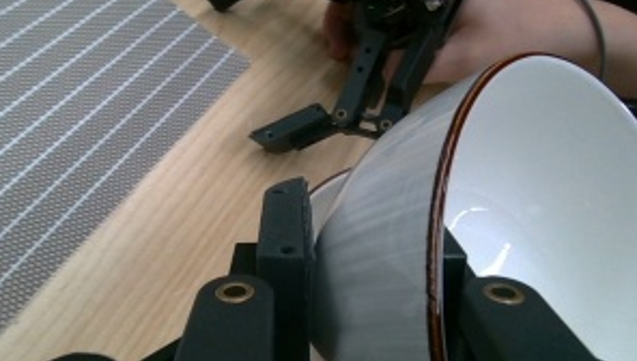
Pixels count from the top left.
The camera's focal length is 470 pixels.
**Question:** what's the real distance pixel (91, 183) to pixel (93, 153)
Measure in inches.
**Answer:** about 0.6 in

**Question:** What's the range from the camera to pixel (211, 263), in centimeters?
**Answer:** about 21.3 cm

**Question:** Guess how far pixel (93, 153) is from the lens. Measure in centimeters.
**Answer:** about 20.9 cm

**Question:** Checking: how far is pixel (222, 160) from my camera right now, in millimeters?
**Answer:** about 237 mm

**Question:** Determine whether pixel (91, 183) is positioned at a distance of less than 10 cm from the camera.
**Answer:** no

